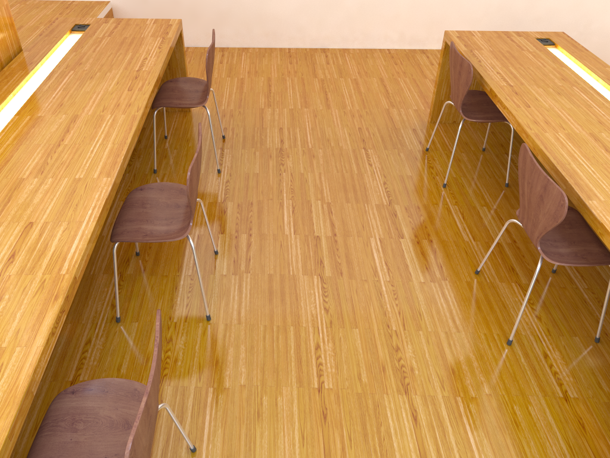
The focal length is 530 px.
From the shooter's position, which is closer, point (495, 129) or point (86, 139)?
point (86, 139)

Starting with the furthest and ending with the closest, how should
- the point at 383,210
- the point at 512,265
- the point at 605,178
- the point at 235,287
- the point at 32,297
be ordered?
1. the point at 383,210
2. the point at 512,265
3. the point at 235,287
4. the point at 605,178
5. the point at 32,297

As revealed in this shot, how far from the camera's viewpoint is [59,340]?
2.04 m

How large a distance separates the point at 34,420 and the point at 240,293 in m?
0.88

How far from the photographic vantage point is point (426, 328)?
214 cm

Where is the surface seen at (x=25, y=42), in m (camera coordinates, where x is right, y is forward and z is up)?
(-1.87, 3.54, 1.25)

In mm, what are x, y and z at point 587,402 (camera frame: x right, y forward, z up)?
(1009, 1889, -621)

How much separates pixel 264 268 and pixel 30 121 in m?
1.15

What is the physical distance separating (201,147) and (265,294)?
71 centimetres

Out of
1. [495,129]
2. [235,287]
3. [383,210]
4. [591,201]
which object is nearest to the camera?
[591,201]

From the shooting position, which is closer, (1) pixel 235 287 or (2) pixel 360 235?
(1) pixel 235 287

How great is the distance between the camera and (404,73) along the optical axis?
4.30m

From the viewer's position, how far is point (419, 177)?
10.0 feet

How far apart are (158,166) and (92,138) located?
994 mm

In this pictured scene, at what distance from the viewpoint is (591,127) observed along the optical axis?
2271 mm

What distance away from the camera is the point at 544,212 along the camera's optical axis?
1.82 meters

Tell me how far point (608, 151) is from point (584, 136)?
130mm

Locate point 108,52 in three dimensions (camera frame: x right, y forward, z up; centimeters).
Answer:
(-105, 281, 94)

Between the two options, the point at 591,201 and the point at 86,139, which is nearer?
the point at 591,201

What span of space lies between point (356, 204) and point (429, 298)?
0.74 m

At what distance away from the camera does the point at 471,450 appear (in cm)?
173

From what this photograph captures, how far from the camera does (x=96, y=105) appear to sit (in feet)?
7.54

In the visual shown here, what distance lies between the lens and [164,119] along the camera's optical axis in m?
3.21
